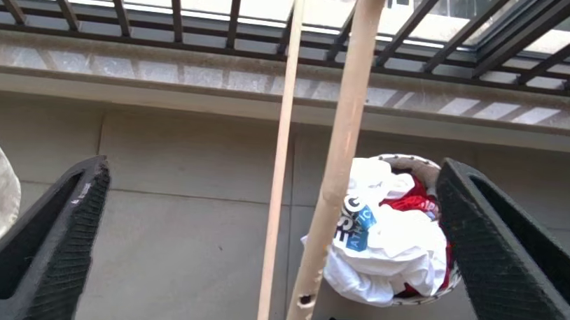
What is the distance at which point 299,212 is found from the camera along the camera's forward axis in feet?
4.472

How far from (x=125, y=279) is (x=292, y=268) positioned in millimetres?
476

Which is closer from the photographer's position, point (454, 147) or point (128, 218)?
point (128, 218)

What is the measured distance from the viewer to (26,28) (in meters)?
1.024

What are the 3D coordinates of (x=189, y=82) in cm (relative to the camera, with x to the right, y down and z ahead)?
(-23.8, -19.3, 112.4)

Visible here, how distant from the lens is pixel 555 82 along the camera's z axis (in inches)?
49.13

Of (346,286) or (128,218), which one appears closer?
(346,286)

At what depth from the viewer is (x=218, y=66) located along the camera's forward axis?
1.146 m

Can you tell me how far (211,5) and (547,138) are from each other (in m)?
1.046

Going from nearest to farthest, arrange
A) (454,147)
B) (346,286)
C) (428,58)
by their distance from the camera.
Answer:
1. (346,286)
2. (428,58)
3. (454,147)

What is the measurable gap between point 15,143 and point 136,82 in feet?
1.506

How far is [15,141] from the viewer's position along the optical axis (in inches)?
49.08

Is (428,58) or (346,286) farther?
(428,58)

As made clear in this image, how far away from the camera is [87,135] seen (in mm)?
1290

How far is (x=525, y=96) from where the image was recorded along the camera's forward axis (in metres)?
1.291

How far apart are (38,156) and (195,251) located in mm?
531

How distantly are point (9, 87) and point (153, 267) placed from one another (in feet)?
2.098

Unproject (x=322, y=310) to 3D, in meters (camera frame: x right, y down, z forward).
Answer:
(0.104, 0.430, 1.292)

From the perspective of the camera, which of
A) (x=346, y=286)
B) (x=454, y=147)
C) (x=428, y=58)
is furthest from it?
(x=454, y=147)

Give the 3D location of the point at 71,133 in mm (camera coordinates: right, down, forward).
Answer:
(-625, -79, 1282)

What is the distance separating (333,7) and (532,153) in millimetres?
906

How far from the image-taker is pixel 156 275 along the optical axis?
123.9 cm

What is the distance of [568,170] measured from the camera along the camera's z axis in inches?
61.29
